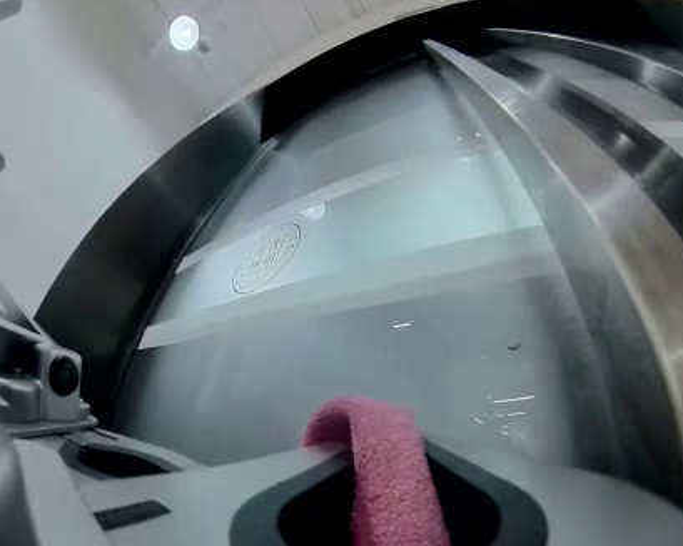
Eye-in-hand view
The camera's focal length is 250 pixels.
Range to point (538, 341), in meters?
0.106
What distance separates point (261, 181) from the camera, in meters?
0.625
Find the distance between point (309, 149) and the camera. Measure in meters.
0.605
What depth does the camera see point (284, 388) at, in meters?
0.186
